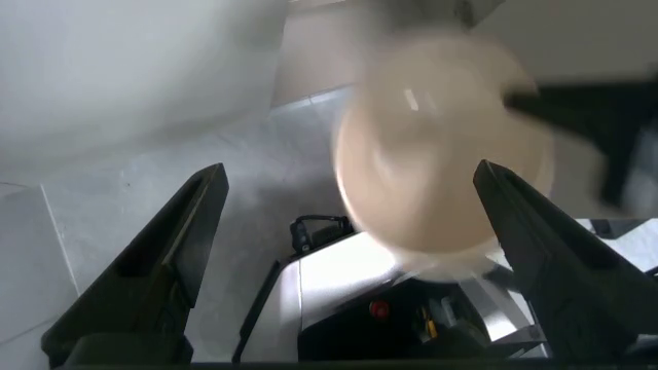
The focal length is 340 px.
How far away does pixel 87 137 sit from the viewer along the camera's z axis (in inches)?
16.63

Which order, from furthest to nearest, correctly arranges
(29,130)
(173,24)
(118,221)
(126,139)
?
(118,221)
(126,139)
(29,130)
(173,24)

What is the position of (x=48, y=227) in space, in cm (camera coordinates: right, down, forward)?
(-50.3, 7.2, 59.6)

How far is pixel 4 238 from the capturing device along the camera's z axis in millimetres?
482

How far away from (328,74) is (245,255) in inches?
15.65

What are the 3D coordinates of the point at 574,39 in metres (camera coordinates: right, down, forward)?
(0.330, -0.199, 0.441)

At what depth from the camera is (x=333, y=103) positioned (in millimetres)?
747

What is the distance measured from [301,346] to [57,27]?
1.430 ft

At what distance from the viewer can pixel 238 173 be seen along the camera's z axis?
698 mm

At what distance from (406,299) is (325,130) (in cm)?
39.7

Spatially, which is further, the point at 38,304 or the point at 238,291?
the point at 238,291

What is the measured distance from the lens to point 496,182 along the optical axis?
0.12 m

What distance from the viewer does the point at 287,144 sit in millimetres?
723

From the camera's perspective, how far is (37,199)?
0.59 m

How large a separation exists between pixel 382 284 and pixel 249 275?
31.3 centimetres

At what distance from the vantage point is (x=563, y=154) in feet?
1.74

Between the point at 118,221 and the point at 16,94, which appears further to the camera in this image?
the point at 118,221
